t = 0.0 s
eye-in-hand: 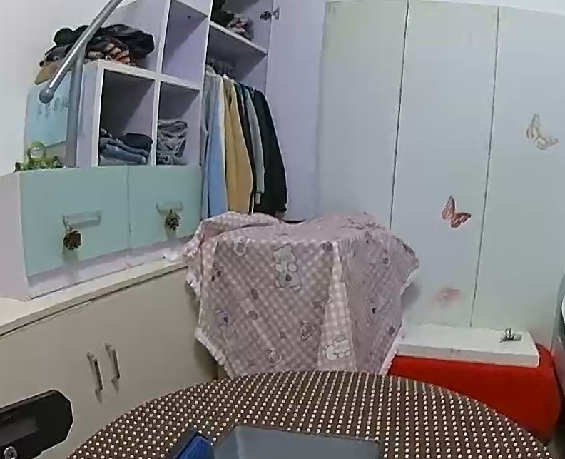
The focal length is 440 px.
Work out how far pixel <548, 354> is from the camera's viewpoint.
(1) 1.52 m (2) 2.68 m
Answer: (1)
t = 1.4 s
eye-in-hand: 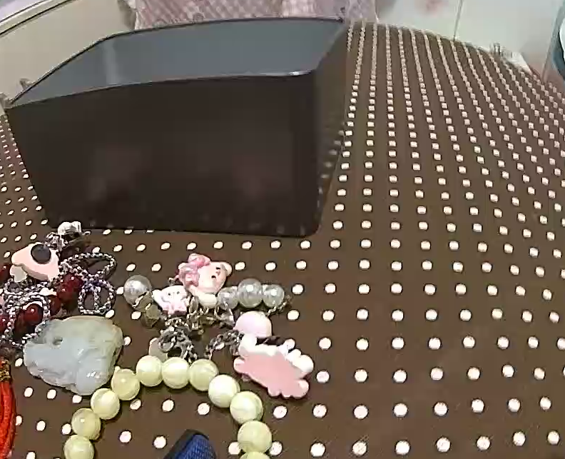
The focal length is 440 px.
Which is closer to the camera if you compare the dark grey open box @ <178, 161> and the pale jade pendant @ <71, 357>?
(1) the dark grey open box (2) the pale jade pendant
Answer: (2)
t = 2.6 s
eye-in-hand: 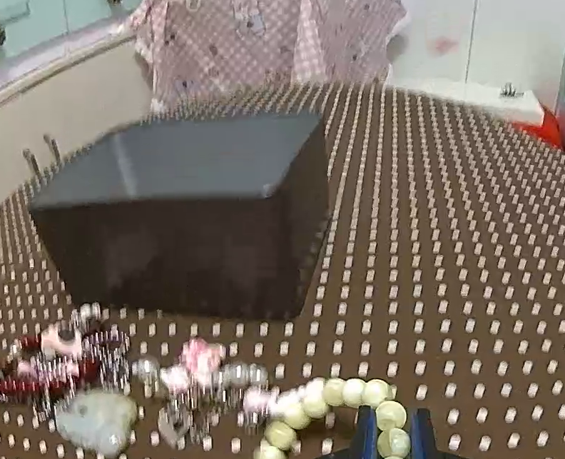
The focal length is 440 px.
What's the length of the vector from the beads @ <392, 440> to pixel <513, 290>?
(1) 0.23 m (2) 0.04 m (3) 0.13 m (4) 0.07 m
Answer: (3)
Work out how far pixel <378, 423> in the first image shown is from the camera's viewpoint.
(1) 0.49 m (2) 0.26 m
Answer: (1)
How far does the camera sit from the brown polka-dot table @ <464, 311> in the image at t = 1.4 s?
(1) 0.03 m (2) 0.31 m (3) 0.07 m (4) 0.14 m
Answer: (4)
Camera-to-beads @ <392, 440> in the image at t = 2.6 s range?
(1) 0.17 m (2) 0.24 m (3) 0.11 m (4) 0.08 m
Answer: (3)
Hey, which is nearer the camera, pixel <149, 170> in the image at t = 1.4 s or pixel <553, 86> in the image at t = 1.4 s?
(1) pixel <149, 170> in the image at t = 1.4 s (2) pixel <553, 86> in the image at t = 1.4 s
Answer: (1)
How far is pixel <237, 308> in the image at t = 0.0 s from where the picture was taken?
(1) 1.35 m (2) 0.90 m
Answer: (1)
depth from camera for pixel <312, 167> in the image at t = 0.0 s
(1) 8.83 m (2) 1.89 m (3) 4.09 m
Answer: (2)
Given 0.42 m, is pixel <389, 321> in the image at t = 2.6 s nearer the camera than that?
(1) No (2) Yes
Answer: (2)
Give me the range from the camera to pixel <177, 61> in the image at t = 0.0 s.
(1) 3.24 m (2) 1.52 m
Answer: (2)
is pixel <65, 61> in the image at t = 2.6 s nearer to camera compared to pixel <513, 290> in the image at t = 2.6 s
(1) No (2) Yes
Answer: (1)
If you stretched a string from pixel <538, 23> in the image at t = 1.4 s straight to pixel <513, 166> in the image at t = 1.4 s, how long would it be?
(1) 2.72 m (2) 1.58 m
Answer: (2)
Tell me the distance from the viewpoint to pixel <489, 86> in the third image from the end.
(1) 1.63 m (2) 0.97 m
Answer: (1)
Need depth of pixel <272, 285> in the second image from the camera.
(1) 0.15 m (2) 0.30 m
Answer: (1)
